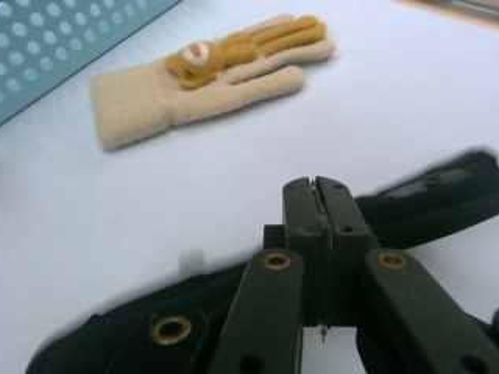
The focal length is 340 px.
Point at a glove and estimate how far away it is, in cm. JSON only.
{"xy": [220, 75], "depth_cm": 27.0}
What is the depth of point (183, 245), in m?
0.210
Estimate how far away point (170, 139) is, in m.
0.256
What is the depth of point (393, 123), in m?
0.250
